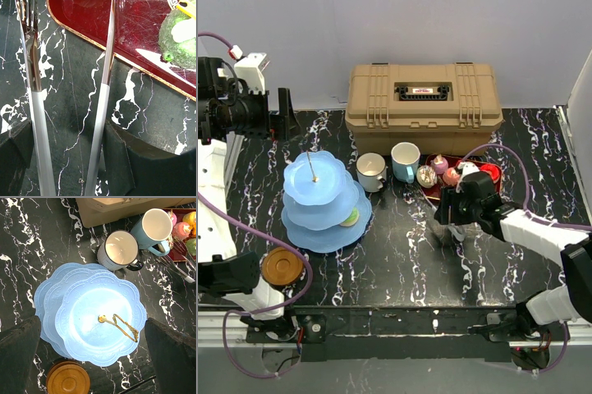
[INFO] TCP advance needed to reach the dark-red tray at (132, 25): 0.073 m.
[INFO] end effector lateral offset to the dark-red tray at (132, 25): 0.060 m right.
